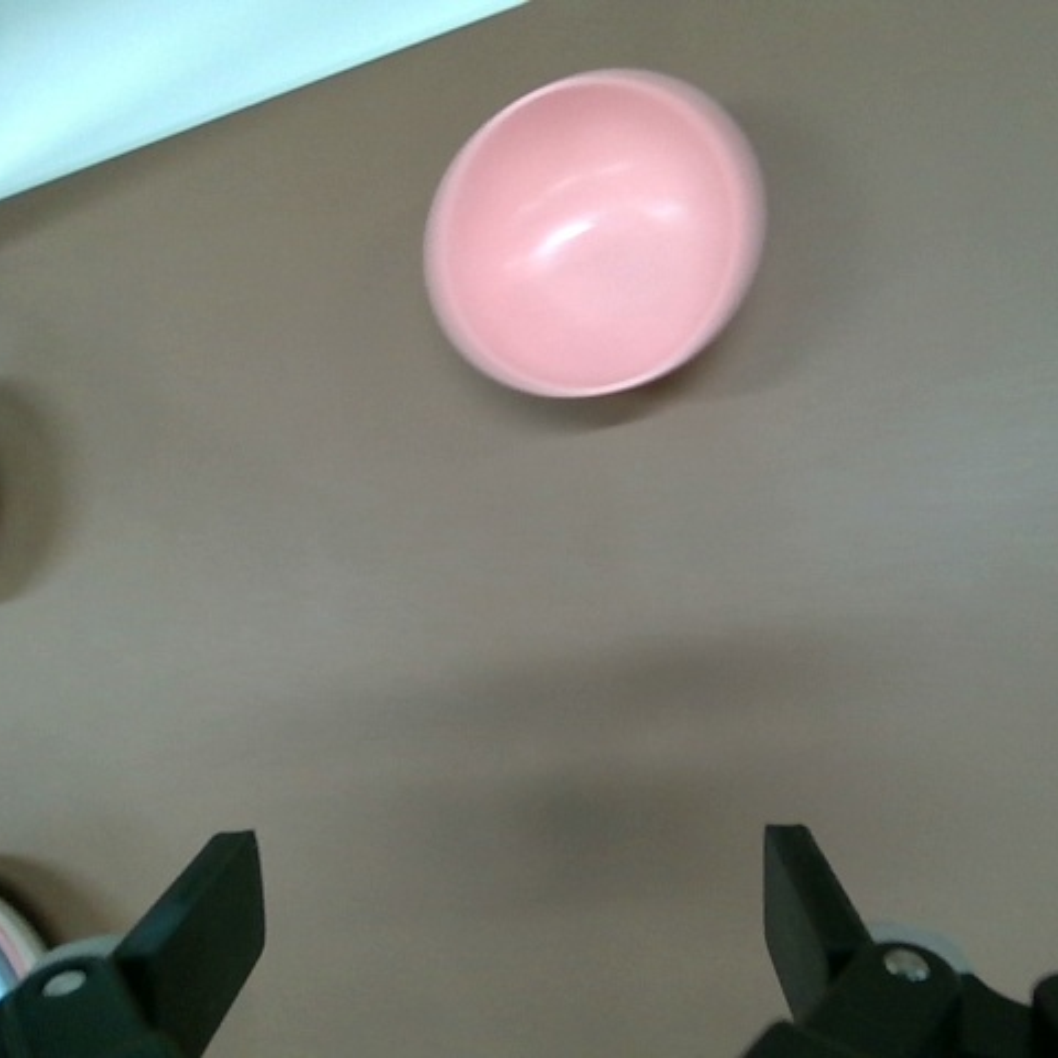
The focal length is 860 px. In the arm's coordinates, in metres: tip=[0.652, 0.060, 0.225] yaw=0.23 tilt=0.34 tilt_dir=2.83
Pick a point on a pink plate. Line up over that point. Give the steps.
Pink plate: at (596, 225)
Going straight down, the gripper lands at: (689, 695)
Error right in the picture ≈ -0.036 m
Error up in the picture ≈ 0.213 m
Picture right, in the arm's axes = (cos(yaw), sin(yaw)) = (cos(0.23), sin(0.23)) = (0.974, 0.228)
Picture up, in the arm's axes = (-sin(yaw), cos(yaw)) = (-0.228, 0.974)
Move = error right * picture right + error up * picture up = -0.036 * (0.974, 0.228) + 0.213 * (-0.228, 0.974) = (-0.084, 0.199) m
New position = tip + move = (0.652, 0.060) + (-0.084, 0.199) = (0.568, 0.259) m
Length of the move = sqrt((-0.084)^2 + 0.199^2) = 0.216 m
Lined up already (within 0.02 m)? 0.216 >= 0.02, so no
